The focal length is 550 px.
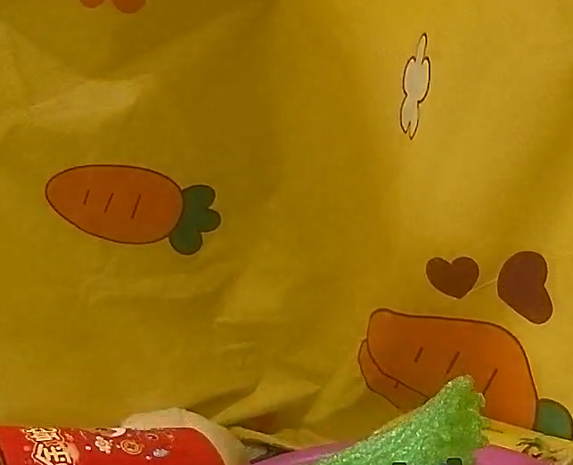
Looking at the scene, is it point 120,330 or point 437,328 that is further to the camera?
point 120,330

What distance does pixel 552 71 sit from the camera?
0.270 metres

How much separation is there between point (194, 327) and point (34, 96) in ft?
0.942

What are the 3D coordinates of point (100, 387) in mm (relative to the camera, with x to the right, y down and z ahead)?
(-187, 139, 503)

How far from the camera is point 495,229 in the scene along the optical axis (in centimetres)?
32.8

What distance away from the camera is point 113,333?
1.730 ft

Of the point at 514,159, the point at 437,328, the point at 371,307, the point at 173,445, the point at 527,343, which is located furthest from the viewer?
the point at 371,307

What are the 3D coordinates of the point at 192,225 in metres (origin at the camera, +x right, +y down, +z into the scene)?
(-0.092, -0.009, 0.539)

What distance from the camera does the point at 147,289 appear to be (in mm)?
542

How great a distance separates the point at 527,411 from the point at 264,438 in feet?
0.921

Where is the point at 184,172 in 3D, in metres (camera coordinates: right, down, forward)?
(-0.100, -0.060, 0.525)

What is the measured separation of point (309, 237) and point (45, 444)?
390 mm

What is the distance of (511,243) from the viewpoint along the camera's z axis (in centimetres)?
32.8

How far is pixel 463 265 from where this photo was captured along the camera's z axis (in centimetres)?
35.0

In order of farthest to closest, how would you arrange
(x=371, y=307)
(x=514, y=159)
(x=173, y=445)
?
(x=371, y=307) > (x=514, y=159) > (x=173, y=445)

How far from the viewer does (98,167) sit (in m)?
0.506

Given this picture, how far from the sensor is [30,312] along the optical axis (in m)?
0.485

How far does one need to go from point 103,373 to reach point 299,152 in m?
0.281

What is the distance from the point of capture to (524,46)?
0.280m

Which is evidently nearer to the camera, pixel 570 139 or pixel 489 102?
pixel 570 139

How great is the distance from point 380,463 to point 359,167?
1.086 feet

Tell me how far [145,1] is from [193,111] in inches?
4.68
